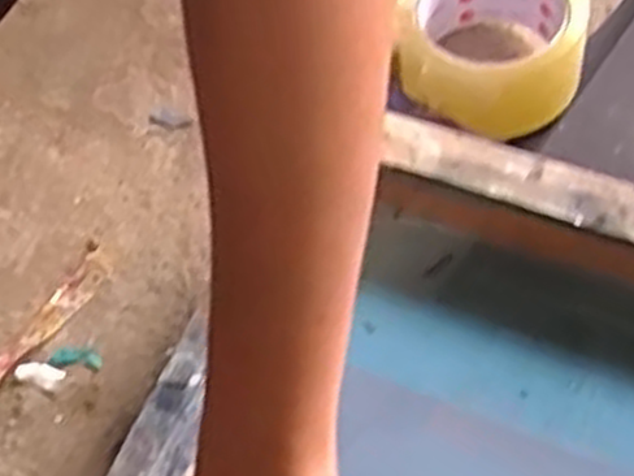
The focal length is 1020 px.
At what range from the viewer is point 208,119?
30.2 cm

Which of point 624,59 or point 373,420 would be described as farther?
point 624,59

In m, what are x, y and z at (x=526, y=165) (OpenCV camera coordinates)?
(0.092, -0.031, 0.444)

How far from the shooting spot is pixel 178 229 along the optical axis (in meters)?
0.53

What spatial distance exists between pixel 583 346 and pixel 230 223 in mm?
207

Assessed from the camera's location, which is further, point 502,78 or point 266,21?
point 502,78

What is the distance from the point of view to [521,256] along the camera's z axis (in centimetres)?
46.7

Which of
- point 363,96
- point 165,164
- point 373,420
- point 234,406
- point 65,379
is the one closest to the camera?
point 363,96

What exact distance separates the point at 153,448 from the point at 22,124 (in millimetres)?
235

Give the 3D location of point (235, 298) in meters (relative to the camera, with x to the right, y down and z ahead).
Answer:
(-0.025, 0.019, 0.316)

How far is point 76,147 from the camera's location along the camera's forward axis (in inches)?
21.69

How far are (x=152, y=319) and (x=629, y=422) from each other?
231 mm

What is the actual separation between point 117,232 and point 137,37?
0.402 ft

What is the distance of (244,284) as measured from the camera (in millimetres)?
313

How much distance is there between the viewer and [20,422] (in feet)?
1.61

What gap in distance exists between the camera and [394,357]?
44.2 centimetres

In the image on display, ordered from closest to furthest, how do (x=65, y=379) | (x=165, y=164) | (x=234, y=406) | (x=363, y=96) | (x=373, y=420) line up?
(x=363, y=96) < (x=234, y=406) < (x=373, y=420) < (x=65, y=379) < (x=165, y=164)

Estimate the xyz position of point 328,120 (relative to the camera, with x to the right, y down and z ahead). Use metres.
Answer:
(0.003, -0.033, 0.283)

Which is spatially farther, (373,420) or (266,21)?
(373,420)

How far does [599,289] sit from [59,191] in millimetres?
279

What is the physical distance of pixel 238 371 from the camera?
32.2 centimetres

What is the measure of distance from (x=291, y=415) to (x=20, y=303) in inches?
9.59

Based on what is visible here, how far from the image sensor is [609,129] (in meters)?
0.50
